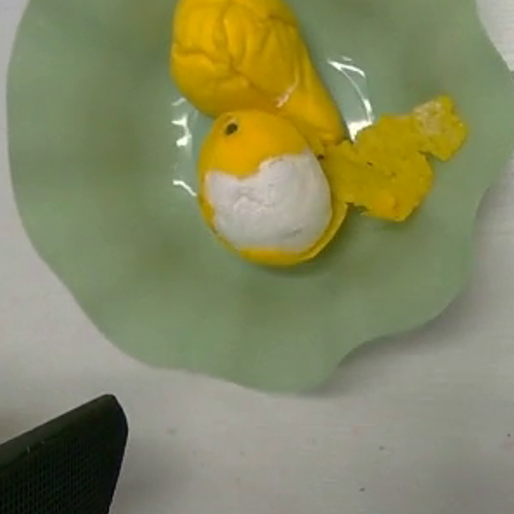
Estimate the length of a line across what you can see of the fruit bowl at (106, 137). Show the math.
Physical size ≈ 22.2 cm
Edges: (9, 151), (511, 151)
Size in pixels = 511 - 9 = 502 px
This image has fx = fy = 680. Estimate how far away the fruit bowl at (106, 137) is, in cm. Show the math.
Depth = focal length · physical size / size in pixels = 680 · 22.2 / 502 = 30.1 cm
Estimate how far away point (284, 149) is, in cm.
28.7
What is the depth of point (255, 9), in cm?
28.4
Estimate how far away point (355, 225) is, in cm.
34.0
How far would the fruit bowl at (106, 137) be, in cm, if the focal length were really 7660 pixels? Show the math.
Depth = focal length · physical size / size in pixels = 7660 · 22.2 / 502 = 338.7 cm
